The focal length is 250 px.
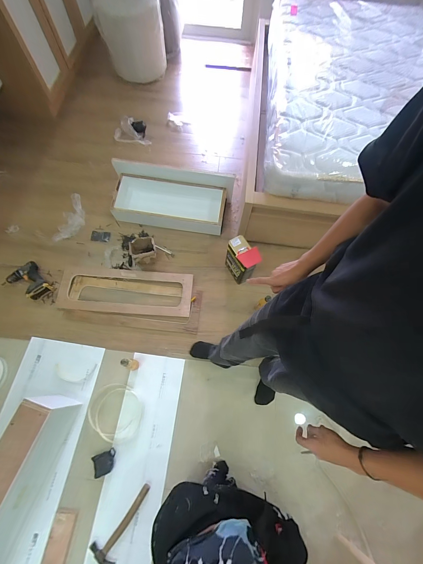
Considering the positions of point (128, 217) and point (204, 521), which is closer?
point (204, 521)

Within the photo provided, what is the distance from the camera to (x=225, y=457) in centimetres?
113.6

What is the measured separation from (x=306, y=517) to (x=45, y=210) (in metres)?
2.171

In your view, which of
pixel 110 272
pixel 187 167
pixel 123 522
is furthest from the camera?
pixel 187 167

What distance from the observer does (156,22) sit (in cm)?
194.2

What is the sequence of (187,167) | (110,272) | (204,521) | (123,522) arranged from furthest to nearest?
(187,167), (110,272), (123,522), (204,521)

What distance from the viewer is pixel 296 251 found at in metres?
1.521

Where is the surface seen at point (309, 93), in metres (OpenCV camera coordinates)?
(0.474, -0.914, 1.198)

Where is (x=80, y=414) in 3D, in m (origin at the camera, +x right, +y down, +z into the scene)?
(-0.620, 0.627, 1.168)

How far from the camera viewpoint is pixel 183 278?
1.413 metres

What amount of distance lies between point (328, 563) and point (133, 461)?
90.0 cm

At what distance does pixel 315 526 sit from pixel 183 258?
4.607 ft

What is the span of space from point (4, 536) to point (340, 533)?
134.7 cm

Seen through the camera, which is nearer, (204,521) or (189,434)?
(204,521)

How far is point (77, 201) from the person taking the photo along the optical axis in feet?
5.215

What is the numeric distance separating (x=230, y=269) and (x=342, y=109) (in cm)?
93.9

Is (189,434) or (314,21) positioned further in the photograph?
(314,21)

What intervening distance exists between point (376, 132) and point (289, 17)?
965 mm

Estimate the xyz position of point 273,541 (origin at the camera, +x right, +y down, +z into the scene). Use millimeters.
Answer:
(200, 841, 799)

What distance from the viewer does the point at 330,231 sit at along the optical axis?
1.569 ft

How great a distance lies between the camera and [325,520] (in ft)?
3.500

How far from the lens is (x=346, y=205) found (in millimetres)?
1143

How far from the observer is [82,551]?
979mm
